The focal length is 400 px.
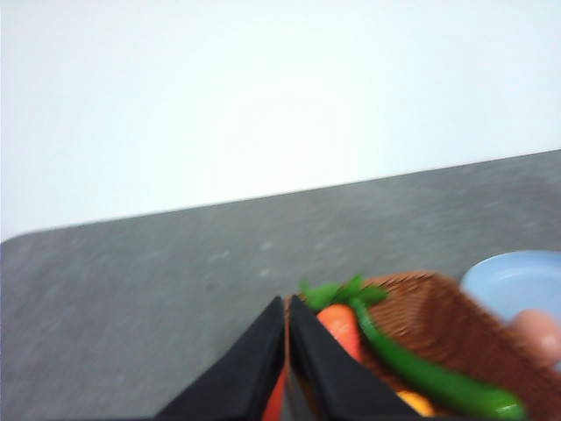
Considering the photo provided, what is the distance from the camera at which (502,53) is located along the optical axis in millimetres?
829

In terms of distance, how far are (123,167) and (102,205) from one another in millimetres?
85

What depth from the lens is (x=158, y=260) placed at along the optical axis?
0.61 metres

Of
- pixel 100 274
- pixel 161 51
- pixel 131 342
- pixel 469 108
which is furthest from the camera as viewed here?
pixel 469 108

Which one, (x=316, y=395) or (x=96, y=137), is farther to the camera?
(x=96, y=137)

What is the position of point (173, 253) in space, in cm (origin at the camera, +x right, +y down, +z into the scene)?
(-18.7, 6.9, 62.7)

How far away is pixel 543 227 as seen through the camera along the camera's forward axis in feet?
2.10

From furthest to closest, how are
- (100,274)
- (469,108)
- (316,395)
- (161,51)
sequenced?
(469,108) > (161,51) > (100,274) > (316,395)

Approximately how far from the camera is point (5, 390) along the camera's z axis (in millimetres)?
400

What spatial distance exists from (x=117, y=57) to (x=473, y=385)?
0.67 meters

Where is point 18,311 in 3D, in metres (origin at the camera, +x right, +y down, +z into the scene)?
(-0.353, 0.132, 0.517)

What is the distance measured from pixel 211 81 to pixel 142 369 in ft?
1.59

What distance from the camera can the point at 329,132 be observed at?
2.621 feet

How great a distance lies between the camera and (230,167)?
775 mm

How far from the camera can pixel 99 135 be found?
2.265 ft

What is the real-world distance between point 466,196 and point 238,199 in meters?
0.44

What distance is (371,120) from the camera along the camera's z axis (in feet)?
2.67

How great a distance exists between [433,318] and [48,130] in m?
0.66

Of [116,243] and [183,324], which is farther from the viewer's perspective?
[116,243]

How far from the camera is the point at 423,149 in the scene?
0.88 meters

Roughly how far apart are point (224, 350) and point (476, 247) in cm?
39.5

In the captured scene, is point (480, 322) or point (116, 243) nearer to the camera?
point (480, 322)

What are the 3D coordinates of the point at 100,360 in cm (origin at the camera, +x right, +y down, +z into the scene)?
(-20.7, 16.3, 43.4)
